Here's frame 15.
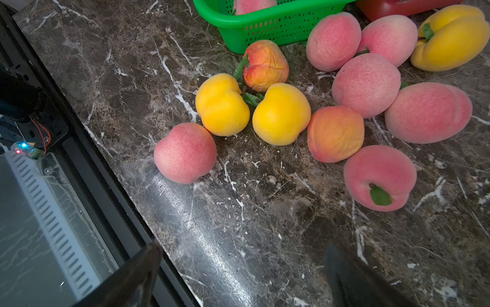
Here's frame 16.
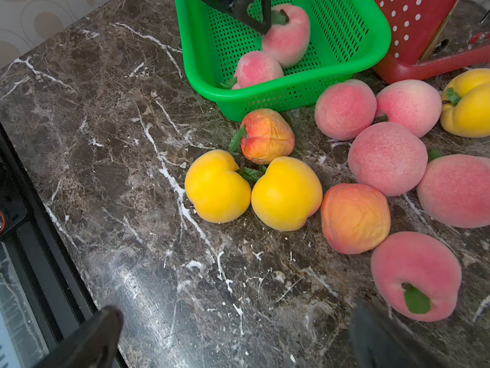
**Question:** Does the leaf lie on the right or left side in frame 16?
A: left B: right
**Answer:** B

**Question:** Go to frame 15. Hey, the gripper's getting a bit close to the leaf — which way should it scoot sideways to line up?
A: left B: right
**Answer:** B

